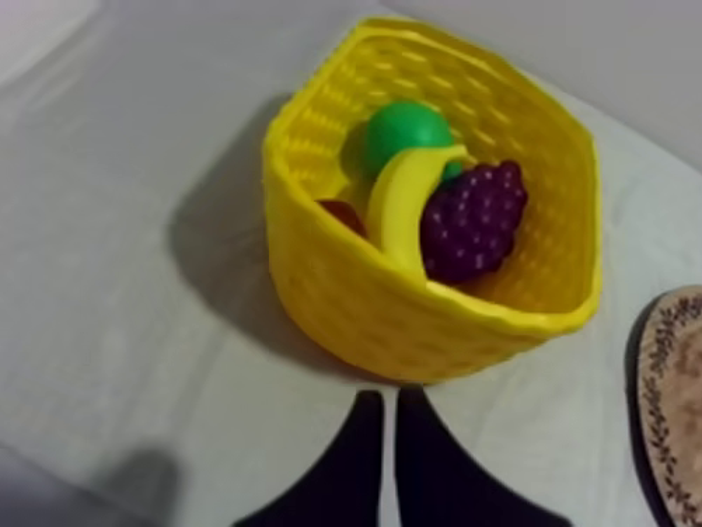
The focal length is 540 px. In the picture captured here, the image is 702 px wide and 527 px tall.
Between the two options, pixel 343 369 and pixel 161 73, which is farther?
pixel 161 73

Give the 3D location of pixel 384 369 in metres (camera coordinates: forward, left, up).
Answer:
(0.282, -0.018, -0.056)

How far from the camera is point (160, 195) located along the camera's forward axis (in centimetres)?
35.0

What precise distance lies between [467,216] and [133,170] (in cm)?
23.2

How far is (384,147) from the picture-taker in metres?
0.372

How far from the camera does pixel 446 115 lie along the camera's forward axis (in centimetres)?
40.4

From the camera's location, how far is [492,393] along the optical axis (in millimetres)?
332

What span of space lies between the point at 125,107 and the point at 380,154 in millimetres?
210

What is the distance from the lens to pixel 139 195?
345mm

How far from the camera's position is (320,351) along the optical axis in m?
0.306

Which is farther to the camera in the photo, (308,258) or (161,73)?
(161,73)

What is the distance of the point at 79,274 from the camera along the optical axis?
30.0 centimetres

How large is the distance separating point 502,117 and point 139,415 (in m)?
0.321

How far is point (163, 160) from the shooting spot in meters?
0.369

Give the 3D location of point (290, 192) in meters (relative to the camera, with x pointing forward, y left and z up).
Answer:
(0.227, 0.025, 0.030)

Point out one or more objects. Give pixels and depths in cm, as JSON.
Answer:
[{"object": "grapes", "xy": [475, 216], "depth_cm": 34.3}, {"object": "yellow basket", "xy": [370, 302], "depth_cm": 23.4}, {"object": "banana", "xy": [398, 198], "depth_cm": 32.9}]

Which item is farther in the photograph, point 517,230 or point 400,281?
point 517,230

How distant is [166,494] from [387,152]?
0.259 meters
